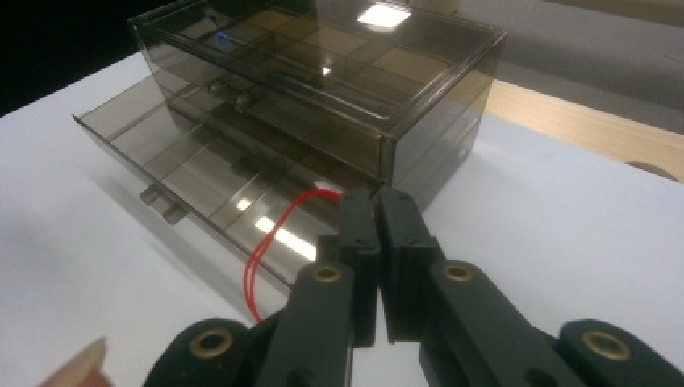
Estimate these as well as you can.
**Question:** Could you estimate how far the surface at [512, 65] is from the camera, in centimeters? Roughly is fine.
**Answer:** I'd say 160 cm.

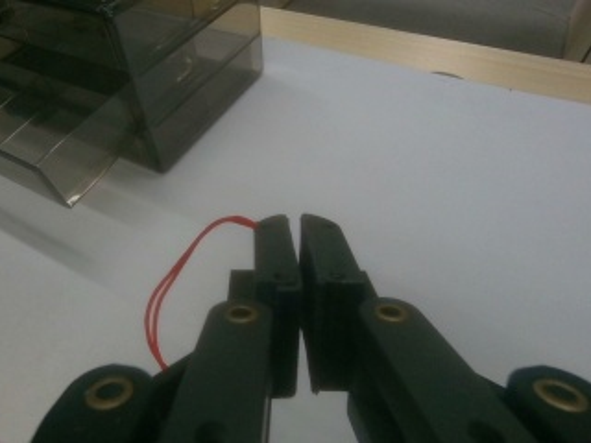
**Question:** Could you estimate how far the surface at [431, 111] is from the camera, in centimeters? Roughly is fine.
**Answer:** I'd say 30 cm.

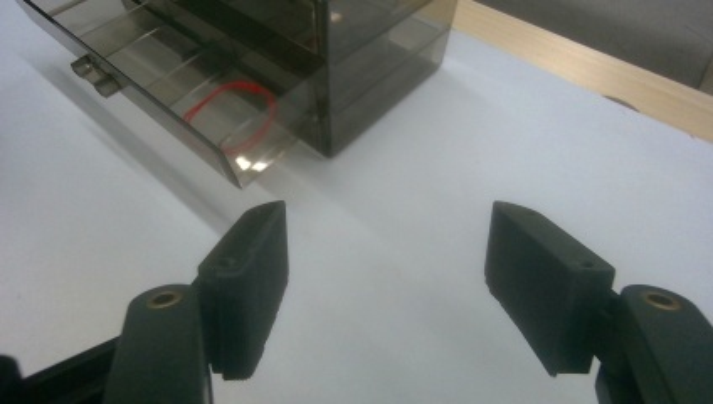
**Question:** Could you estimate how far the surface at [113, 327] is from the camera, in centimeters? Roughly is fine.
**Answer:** I'd say 18 cm.

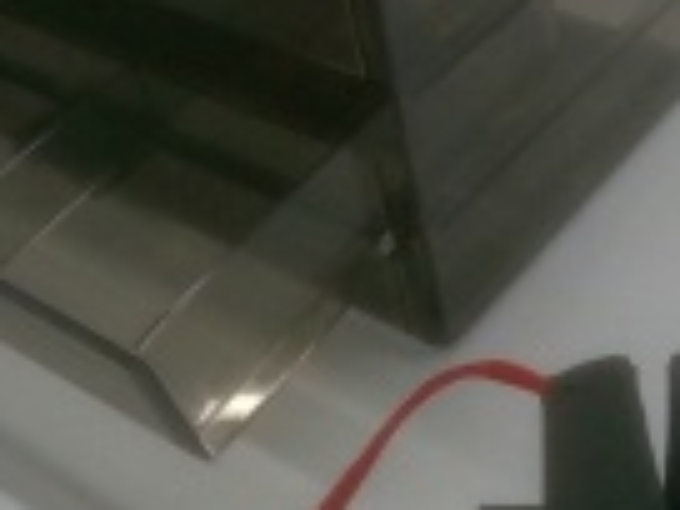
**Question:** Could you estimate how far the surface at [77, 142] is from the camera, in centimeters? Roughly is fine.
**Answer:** I'd say 32 cm.

